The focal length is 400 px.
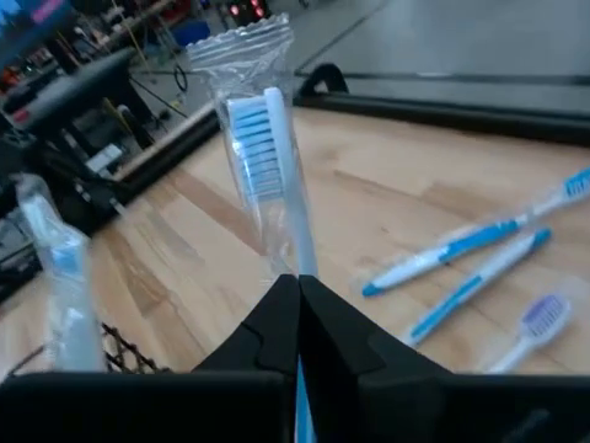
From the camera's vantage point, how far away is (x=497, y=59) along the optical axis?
2268mm

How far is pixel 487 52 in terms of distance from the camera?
2.378 metres

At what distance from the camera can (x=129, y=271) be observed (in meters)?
0.484

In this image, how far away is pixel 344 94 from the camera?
55.5 cm

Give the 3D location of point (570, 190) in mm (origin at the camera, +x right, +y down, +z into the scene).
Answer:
(195, -22, 300)

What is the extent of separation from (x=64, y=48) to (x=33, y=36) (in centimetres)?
51.1

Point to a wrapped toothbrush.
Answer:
(266,153)

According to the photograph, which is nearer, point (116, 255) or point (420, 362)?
point (420, 362)

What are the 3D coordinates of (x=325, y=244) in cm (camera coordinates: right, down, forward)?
(2.7, 2.1, 37.6)

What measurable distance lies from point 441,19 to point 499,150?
3.088 m

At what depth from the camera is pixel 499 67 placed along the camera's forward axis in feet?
7.238

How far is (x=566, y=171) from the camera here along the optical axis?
0.323 meters

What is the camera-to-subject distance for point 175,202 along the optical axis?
22.55 inches

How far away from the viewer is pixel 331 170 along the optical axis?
1.512 feet

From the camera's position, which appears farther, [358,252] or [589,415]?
[358,252]

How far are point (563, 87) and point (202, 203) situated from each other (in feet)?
6.510

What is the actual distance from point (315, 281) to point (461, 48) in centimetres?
284.3

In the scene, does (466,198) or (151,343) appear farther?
(151,343)
